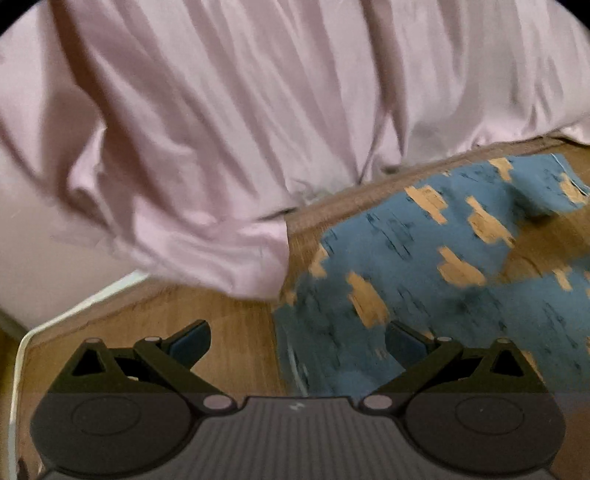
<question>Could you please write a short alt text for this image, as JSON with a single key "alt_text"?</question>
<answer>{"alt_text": "Gripper jaws in front of a crumpled patterned cloth on a brown surface, with draped shiny fabric above."}</answer>
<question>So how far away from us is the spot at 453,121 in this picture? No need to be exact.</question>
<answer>35cm</answer>
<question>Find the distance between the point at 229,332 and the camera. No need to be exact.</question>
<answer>36cm</answer>
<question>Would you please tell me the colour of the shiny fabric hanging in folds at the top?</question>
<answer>Pale pink</answer>
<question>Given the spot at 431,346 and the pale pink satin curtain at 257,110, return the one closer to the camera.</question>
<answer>The spot at 431,346</answer>
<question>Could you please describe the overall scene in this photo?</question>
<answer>A shiny, satin-like fabric hangs in loose folds across the top of the view. Below it, a crumpled patterned cloth lies on a brown surface. The two jaws of a gripper reach in from the bottom edge.</answer>
